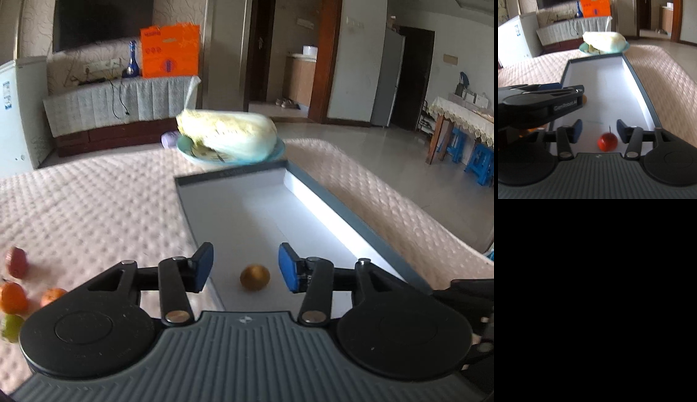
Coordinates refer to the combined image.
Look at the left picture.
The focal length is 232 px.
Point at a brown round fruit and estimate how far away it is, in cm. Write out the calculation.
Location: (255, 277)
Opposite edges: (240, 282), (269, 272)
Span in pixels = √((269 − 240)² + (282 − 272)²) = 31 px
Actual span ≈ 2.8 cm
Depth = focal length × actual span ÷ span in pixels = 232 × 2.8 ÷ 31 = 21.0 cm
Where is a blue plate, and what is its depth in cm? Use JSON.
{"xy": [278, 151], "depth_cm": 41.1}
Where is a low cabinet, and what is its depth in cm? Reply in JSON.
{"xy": [118, 105], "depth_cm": 136.5}
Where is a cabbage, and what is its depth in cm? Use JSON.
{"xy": [229, 132], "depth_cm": 38.5}
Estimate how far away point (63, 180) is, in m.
0.327
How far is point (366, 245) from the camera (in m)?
0.227
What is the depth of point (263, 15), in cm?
261.8
